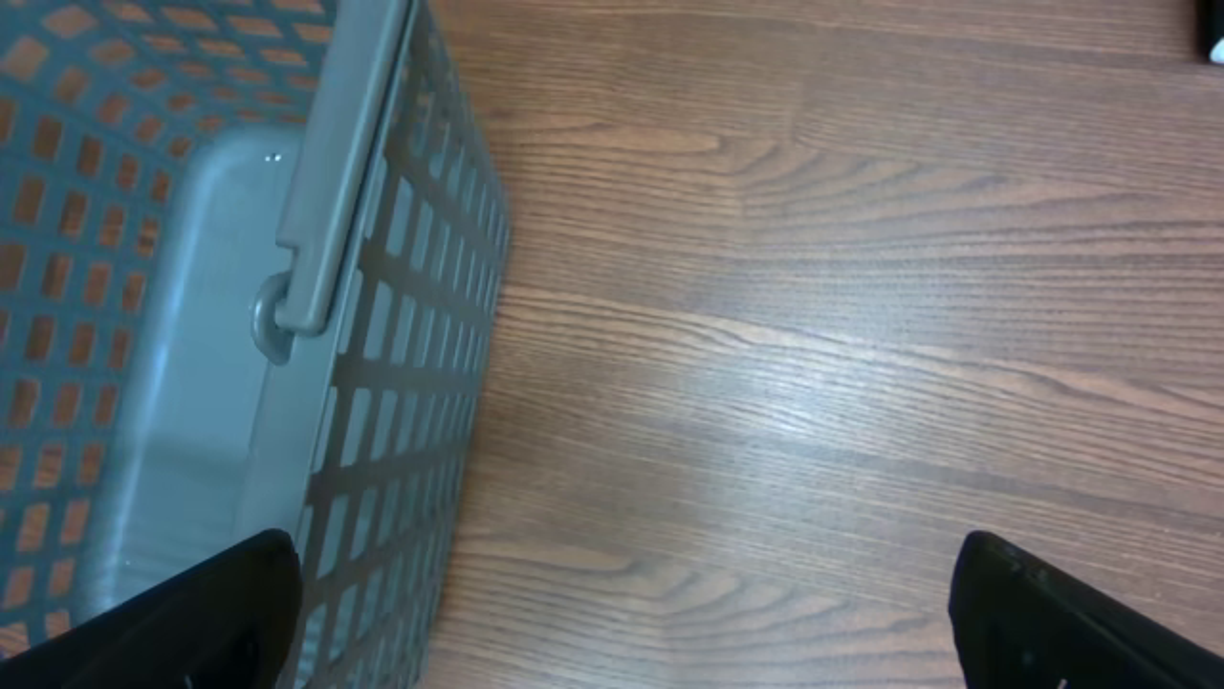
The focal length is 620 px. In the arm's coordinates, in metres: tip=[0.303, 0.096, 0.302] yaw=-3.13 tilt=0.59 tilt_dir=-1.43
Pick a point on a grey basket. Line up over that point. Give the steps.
Grey basket: pixel (257, 228)
Where the gripper would land: (653, 460)
Gap right in the image ≈ -0.282 m
Gap up in the image ≈ 0.158 m
Image right, in the arm's axes = (cos(yaw), sin(yaw)) = (cos(-3.13), sin(-3.13)) = (-1.000, -0.012)
Image up, in the arm's axes = (-sin(yaw), cos(yaw)) = (0.012, -1.000)
Move = gap right × image right + gap up × image up = -0.282 × (-1.000, -0.012) + 0.158 × (0.012, -1.000) = (0.284, -0.155) m
Goal = tip + move = (0.303, 0.096) + (0.284, -0.155) = (0.587, -0.059) m
Length of the move = √(0.284² + (-0.155)²) = 0.324 m
Lined up before moving (within 0.02 m)? 0.324 ≥ 0.02, so no
